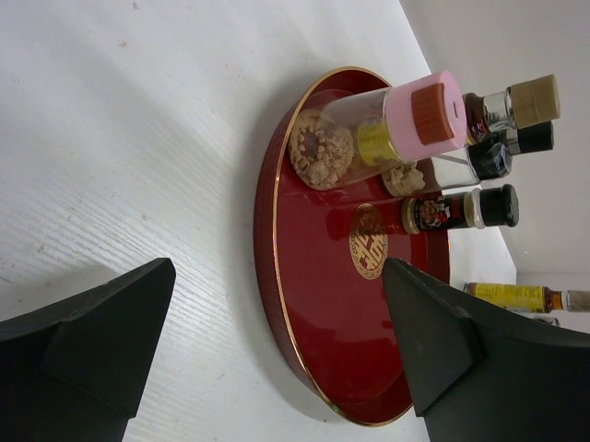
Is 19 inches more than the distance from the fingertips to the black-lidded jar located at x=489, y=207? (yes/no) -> yes
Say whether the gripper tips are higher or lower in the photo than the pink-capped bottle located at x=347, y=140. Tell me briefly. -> In the photo, the gripper tips appear lower than the pink-capped bottle located at x=347, y=140.
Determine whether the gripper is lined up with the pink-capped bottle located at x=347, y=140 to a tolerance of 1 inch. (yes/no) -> no
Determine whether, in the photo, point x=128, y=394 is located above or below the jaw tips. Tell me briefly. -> Point x=128, y=394 appears below the jaw tips in the photo.
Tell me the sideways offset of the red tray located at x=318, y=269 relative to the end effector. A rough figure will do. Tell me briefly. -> Estimate: 1 inch to the right.
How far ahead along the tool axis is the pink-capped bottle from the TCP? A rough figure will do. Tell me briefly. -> 4 inches more.
